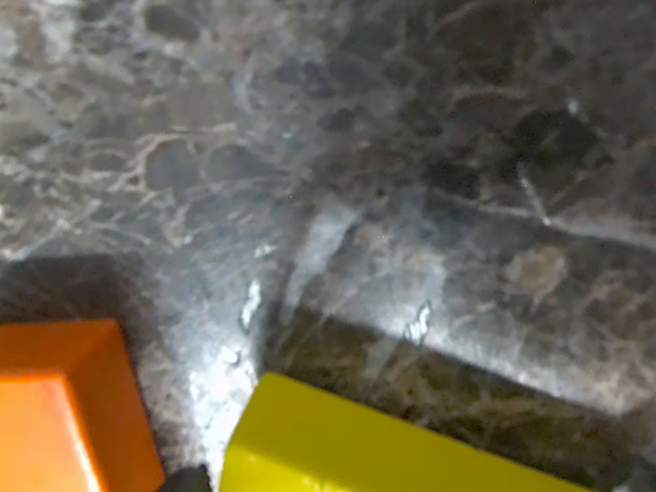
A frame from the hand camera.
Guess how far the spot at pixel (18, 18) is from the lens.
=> Estimated at 3.7 inches.
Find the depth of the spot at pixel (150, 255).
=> It's roughly 4.2 inches from the lens.
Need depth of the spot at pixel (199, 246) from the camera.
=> Its depth is about 4.1 inches.
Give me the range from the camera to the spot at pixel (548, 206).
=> The spot at pixel (548, 206) sits about 3.3 inches away.
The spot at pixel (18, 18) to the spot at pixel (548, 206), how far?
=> Roughly 3.2 inches.
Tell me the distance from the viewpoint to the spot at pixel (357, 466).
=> About 3.8 inches.
